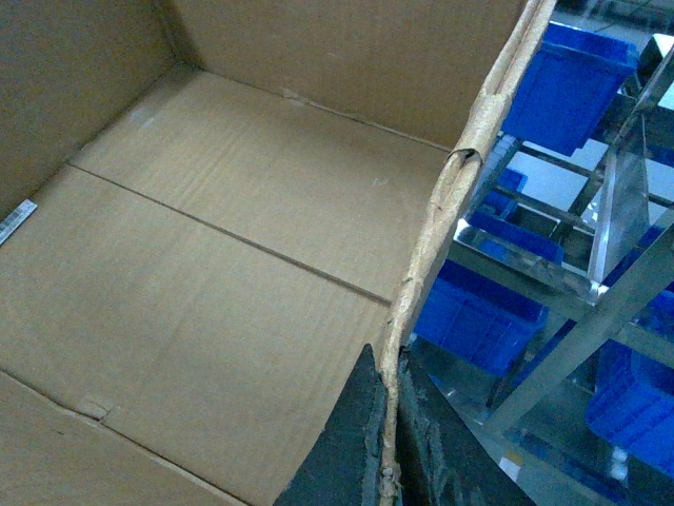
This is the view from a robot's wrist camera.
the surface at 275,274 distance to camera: 30 cm
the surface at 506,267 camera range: 53 cm
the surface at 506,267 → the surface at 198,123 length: 39 cm
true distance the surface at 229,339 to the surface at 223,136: 18 cm
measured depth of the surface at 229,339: 28 cm
